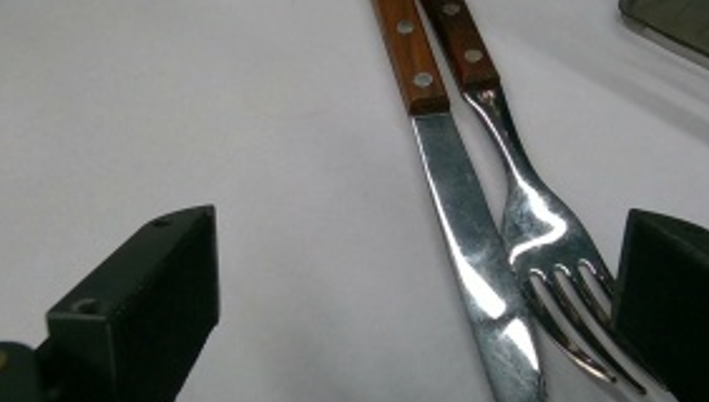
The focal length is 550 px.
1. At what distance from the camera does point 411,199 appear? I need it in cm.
15.5cm
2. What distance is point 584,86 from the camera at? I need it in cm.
17.6cm
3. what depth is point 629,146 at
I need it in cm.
15.9cm
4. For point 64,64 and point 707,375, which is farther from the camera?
point 64,64
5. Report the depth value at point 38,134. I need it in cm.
18.6cm
